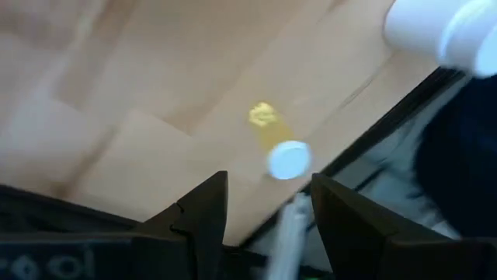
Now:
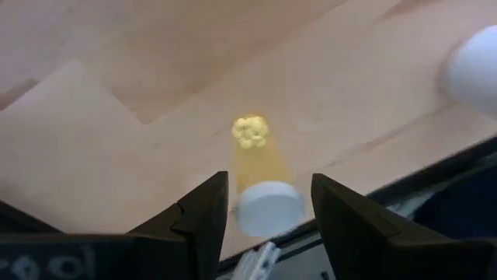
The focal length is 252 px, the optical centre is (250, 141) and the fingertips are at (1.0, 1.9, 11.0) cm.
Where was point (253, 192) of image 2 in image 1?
[274, 152]
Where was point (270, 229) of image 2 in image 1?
[293, 171]
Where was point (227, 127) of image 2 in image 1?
[246, 117]
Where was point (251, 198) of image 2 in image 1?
[275, 156]
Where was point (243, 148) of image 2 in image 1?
[260, 127]
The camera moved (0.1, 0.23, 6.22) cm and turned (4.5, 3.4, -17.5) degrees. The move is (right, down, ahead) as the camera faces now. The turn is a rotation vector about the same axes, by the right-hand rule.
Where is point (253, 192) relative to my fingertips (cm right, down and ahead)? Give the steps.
In image 1: (274, 152)
Lens distortion: small
With the camera's turn undone = (274, 152) rotated by (-4.5, -3.4, 17.5) degrees = (252, 176)
Parallax in y = 176 - 192 = -16 px
Pixels from centre = 176 - 141 = 35 px
Depth = (focal length * move down - pixels from centre * move ahead) / parallax = (252 * 0.23 - 35 * 6.22) / (-16) = (57.96 - 217.7) / (-16) = -159.74 / (-16) = 10.0 cm
Right of the camera = (x - centre x) * depth / focal length = (253 - 250) * 10.0 / 252 = 0.1 cm
Down from the camera = (y - centre y) * depth / focal length = (192 - 141) * 10.0 / 252 = 2.0 cm
Offset = (right, down, depth) - fingertips = (0.1, 2.0, 10.0) - (1.0, 1.9, 11.0) = (-0.9, 0.1, -1.0) cm
Between the fingers? yes
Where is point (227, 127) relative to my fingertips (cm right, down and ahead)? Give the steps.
In image 1: (246, 117)
Lens distortion: small
With the camera's turn undone = (246, 117) rotated by (-4.5, -3.4, 17.5) degrees = (236, 134)
Parallax in x = 236 - 227 = 9 px, too small to triangulate
Depth ~ 14.1 cm
Right of the camera = (x - centre x) * depth / focal length = (227 - 250) * 14.1 / 252 = -1.3 cm
Down from the camera = (y - centre y) * depth / focal length = (127 - 141) * 14.1 / 252 = -0.8 cm
Offset = (right, down, depth) - fingertips = (-1.3, -0.8, 14.1) - (1.0, 1.9, 11.0) = (-2.3, -2.7, 3.1) cm
Between the fingers? no
